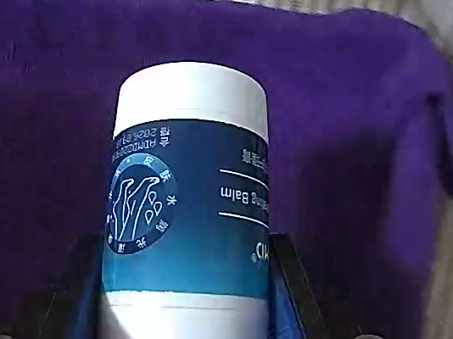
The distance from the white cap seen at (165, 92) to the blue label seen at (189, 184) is 0.8 inches.
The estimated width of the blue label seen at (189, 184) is 1.3 inches.
